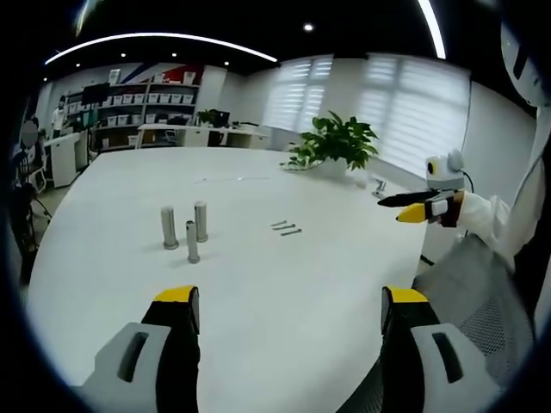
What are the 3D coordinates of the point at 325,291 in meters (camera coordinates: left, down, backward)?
(-0.055, 0.118, -0.242)

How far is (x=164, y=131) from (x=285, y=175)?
4.12 metres

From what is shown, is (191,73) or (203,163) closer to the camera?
(203,163)

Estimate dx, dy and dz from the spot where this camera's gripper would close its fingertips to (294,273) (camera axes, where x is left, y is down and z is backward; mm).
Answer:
(-7, 37, -150)

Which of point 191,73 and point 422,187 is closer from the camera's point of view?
point 422,187

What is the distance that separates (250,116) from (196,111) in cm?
158.9

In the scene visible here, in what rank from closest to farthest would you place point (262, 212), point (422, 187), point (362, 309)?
point (362, 309) → point (262, 212) → point (422, 187)

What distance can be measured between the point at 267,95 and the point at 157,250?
465.2 centimetres

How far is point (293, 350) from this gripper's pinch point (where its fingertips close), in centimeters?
9.7

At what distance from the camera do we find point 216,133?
3295mm

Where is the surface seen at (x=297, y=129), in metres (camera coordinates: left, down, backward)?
(-0.195, -1.551, -3.275)

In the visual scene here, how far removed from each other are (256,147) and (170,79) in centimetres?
344.9

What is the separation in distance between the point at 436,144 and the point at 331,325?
8.131ft

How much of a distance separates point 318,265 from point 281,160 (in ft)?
2.90

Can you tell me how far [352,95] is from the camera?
2.33 metres

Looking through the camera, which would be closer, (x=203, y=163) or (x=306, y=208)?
(x=306, y=208)

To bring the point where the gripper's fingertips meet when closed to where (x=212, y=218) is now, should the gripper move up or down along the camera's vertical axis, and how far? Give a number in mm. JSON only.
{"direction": "up", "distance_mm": 42}

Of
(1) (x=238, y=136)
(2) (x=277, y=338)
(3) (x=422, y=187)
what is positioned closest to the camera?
(2) (x=277, y=338)

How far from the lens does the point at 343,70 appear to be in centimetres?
233.3

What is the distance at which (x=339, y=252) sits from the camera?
0.34m

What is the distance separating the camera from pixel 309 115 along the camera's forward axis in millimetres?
3019

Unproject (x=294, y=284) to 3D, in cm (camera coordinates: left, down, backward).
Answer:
(-0.9, 10.6, -24.4)

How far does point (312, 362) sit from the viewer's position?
0.458 ft

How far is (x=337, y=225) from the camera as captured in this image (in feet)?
1.47

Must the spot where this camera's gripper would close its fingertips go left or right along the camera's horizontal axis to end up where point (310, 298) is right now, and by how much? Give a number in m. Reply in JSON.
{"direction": "right", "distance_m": 0.028}

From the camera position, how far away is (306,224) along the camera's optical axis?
1.368ft

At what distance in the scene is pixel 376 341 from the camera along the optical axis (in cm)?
16.9
